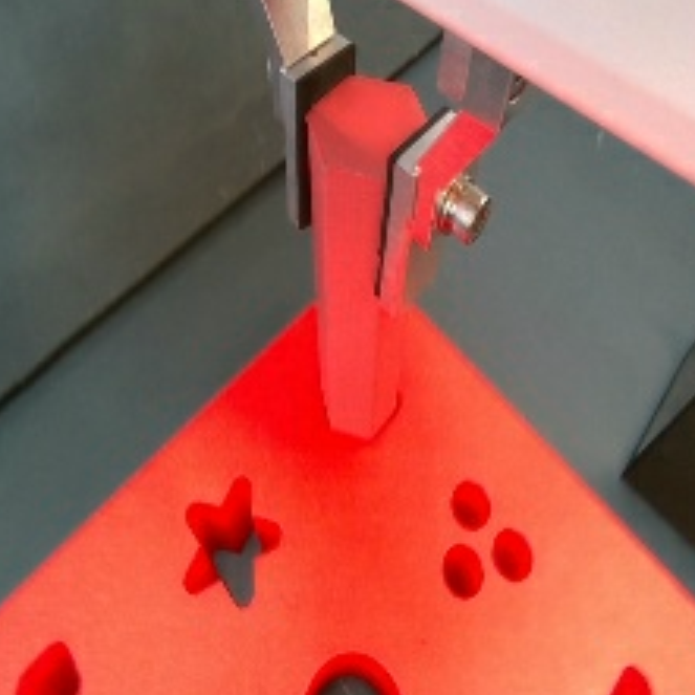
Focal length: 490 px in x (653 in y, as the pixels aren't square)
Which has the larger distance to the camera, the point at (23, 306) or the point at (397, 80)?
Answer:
The point at (397, 80) is further away.
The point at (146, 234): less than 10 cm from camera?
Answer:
No
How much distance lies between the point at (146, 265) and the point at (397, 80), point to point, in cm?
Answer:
About 22.0 cm.
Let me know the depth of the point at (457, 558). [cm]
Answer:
The point at (457, 558) sits about 19.2 cm away.
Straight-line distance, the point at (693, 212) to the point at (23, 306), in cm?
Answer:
~41.4 cm
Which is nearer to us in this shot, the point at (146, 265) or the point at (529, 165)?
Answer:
Closer: the point at (146, 265)
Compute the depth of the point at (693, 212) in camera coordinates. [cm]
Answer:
The camera is 33.7 cm from the point at (693, 212).
